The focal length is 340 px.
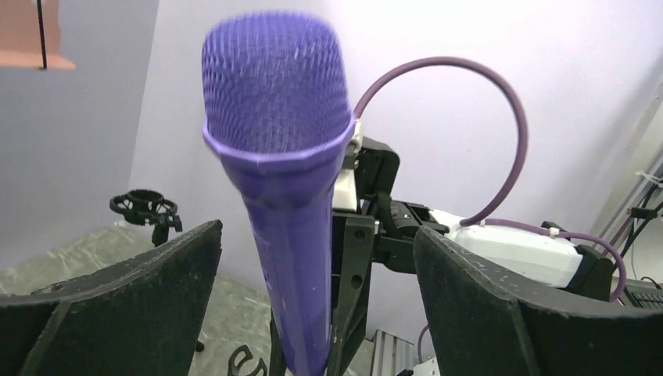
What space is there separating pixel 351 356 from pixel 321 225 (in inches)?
6.55

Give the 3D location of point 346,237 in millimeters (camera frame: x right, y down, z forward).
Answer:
(11, 34, 239)

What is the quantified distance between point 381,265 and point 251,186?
2.305 ft

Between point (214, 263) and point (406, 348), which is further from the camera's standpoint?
point (406, 348)

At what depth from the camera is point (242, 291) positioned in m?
0.78

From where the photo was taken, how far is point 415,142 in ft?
2.30

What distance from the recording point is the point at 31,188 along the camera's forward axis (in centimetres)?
60.9

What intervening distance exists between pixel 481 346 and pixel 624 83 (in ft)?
2.51

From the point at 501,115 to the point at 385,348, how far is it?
0.56 m

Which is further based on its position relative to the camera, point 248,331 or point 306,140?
point 248,331

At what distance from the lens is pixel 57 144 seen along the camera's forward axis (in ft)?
2.05

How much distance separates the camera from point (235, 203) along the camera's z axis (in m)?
0.80

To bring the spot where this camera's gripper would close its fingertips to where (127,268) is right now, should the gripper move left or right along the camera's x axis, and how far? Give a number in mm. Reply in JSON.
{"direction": "left", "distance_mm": 49}

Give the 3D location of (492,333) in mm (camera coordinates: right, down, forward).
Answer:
(37, 33, 77)

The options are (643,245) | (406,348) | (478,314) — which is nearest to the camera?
(478,314)

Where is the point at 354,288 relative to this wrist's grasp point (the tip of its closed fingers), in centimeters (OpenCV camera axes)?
(2.3, 5.2, 8.8)

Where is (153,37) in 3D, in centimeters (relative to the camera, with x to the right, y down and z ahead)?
(-39.2, -33.8, 74.1)

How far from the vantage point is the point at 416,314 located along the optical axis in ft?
2.58

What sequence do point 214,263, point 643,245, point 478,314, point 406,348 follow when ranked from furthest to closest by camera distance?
1. point 406,348
2. point 643,245
3. point 214,263
4. point 478,314

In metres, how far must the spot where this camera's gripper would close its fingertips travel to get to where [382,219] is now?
0.19

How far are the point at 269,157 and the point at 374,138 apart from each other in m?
0.63

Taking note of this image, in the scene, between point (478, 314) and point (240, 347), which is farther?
point (240, 347)

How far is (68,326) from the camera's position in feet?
0.20

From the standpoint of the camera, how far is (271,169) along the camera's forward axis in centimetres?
9.8

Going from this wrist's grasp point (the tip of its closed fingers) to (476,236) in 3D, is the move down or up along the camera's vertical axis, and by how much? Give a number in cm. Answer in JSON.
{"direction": "down", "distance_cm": 3.4}

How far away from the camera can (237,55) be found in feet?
0.28

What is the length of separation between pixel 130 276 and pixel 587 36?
0.79 m
